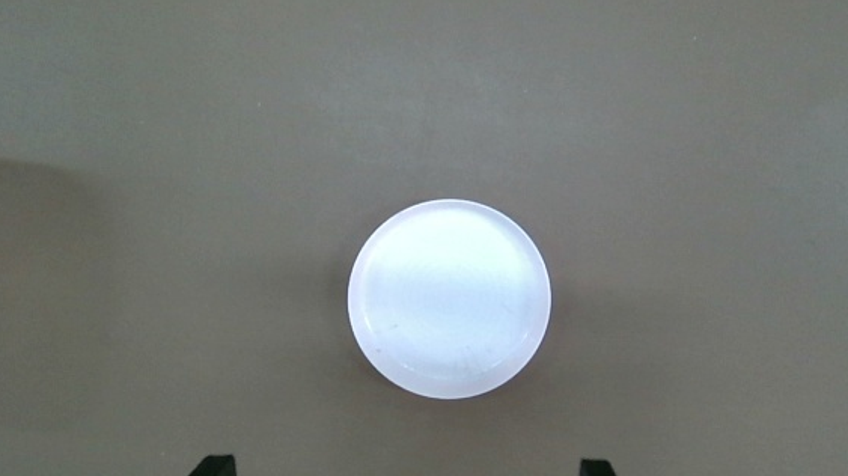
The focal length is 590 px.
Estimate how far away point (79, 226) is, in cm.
53.9
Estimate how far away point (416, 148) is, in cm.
53.3
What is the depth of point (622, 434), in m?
0.569
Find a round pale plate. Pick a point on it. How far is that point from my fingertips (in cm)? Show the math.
Where the fingertips would meet: at (414, 473), depth ≈ 16.4 cm
Round pale plate: at (451, 280), depth ≈ 54.7 cm
Ahead = object depth − fingertip depth = 54.7 − 16.4 = 38.3 cm
Right of the fingertips ≈ 0.9 cm
Down from the fingertips ≈ -4.2 cm
Distance = √(ahead² + right² + down²) = √(38.3² + 0.9² + (-4.2)²) = 38.5 cm
